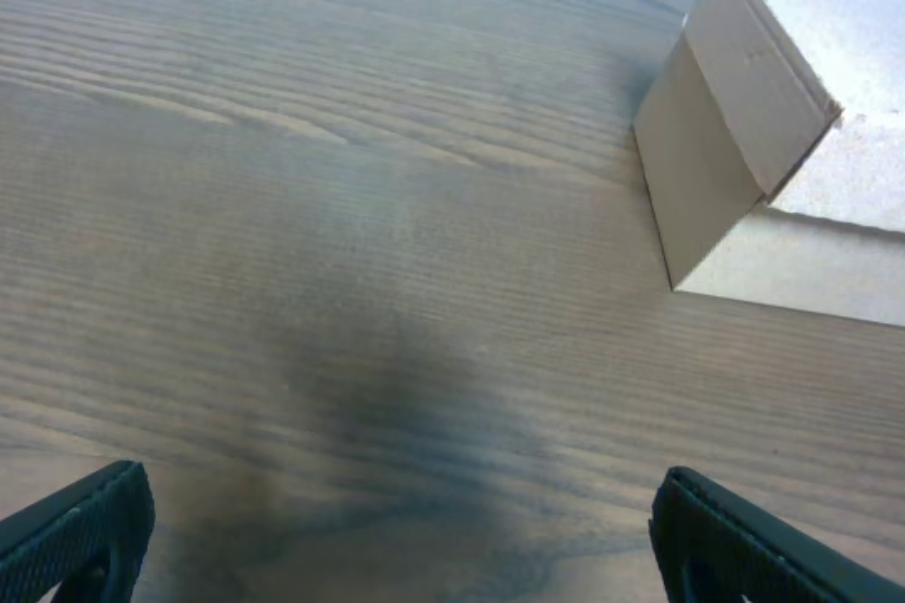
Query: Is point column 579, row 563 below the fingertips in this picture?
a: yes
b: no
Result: a
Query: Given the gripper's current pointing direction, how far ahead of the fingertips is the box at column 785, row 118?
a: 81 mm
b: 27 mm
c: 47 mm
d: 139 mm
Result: d
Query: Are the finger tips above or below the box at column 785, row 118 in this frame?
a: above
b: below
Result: b
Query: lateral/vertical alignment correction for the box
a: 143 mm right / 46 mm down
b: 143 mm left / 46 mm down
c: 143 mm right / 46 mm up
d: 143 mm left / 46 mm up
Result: c
